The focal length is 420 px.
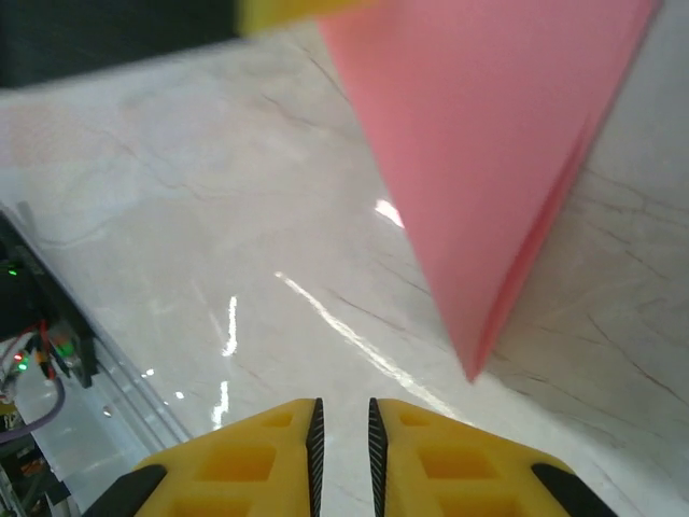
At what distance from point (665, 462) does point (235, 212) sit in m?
0.132

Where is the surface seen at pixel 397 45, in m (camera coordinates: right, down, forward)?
(0.012, -0.046, 0.090)

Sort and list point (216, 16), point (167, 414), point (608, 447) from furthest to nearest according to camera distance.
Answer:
point (167, 414) → point (608, 447) → point (216, 16)

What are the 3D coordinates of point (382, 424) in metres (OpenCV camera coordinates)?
(0.008, 0.030, 0.077)

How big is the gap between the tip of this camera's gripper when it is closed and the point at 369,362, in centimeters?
3.5

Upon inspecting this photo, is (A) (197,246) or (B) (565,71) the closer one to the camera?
(B) (565,71)

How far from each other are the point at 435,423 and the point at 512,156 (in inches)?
2.07

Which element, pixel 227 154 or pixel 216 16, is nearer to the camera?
pixel 216 16

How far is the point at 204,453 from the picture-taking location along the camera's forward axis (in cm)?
6.7

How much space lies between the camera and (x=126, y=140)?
184 mm

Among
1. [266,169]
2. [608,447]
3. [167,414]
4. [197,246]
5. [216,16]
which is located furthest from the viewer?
[167,414]

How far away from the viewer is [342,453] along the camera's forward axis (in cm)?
15.0

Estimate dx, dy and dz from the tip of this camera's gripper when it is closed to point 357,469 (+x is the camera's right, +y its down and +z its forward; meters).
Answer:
(0.005, 0.038, 0.054)

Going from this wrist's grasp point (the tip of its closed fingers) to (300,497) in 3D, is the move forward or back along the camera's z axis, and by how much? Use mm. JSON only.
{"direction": "back", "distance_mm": 26}

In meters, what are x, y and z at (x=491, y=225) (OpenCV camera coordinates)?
(0.032, -0.007, 0.089)

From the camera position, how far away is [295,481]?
0.061 m

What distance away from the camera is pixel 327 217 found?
119mm

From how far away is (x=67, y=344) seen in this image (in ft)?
1.104

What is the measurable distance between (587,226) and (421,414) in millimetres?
46

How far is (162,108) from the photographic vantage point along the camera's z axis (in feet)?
0.516

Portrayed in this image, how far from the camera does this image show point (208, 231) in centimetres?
16.3

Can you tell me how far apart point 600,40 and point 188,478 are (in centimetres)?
9.3

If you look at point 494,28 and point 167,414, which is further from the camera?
point 167,414

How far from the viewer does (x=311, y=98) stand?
110 millimetres

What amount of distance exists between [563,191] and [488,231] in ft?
0.055

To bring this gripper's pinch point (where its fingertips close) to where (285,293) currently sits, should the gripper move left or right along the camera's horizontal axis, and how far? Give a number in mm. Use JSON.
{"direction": "left", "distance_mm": 20}

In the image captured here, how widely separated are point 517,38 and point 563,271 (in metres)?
0.044
